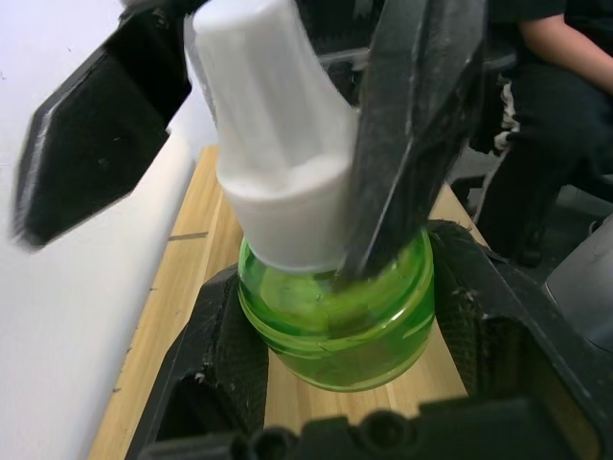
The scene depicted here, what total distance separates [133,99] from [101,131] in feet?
0.046

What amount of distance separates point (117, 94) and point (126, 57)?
0.037 feet

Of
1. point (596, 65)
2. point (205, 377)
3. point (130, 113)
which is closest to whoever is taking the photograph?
point (205, 377)

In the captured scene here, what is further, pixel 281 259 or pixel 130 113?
pixel 130 113

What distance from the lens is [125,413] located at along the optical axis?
21.9 centimetres

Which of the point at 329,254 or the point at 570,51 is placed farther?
the point at 570,51

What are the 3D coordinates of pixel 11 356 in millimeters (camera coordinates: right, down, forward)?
(-172, 75, 214)

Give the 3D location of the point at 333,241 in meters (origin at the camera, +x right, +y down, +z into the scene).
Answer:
(0.004, 0.002, 0.062)

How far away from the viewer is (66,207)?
8.4 cm

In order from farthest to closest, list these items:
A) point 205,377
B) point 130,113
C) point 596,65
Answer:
point 596,65 > point 130,113 > point 205,377

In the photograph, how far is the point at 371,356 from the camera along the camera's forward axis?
0.240ft

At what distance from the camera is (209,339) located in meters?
0.066

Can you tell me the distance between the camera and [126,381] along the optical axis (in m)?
0.235

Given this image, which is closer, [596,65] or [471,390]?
[471,390]

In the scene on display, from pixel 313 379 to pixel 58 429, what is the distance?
0.242 meters

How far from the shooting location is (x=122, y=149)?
0.310 feet

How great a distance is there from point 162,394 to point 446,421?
44 millimetres

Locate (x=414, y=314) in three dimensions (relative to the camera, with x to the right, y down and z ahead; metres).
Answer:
(0.021, 0.017, 0.072)

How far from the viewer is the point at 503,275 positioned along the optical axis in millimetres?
67

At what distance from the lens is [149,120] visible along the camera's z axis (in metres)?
0.102

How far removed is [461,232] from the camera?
0.260 ft

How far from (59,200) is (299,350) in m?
0.062
